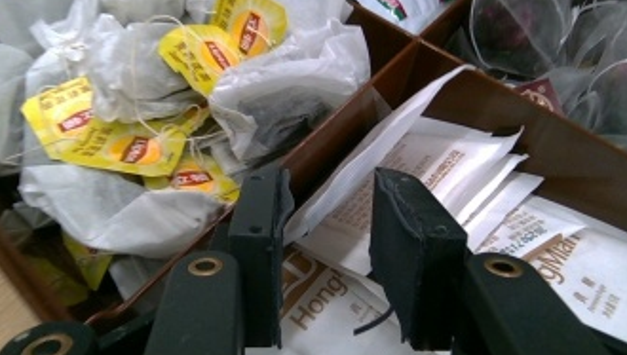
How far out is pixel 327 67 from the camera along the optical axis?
119 millimetres

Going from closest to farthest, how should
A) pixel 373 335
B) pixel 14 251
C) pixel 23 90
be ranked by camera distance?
1. pixel 14 251
2. pixel 373 335
3. pixel 23 90

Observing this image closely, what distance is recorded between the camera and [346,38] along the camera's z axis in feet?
0.401

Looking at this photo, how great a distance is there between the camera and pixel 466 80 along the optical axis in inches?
5.19

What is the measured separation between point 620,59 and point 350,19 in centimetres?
8.9

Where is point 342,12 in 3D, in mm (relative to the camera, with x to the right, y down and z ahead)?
(10, -55, 137)

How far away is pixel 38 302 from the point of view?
0.075 metres

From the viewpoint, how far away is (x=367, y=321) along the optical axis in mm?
114

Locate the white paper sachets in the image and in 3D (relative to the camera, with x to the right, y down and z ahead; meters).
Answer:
(443, 166), at (0.040, -0.003, 0.129)

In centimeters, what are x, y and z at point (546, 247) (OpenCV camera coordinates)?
(6.4, 2.0, 11.7)

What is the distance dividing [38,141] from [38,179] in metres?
0.034

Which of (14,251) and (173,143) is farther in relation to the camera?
(173,143)

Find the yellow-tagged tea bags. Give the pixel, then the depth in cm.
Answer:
(154, 95), 12.7 cm

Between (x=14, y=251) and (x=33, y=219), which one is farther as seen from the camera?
(x=33, y=219)

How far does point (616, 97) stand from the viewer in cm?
13.8

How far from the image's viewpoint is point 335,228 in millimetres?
115

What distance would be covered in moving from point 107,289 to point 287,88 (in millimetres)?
85

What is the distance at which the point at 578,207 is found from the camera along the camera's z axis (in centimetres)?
13.2

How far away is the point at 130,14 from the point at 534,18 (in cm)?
13.8
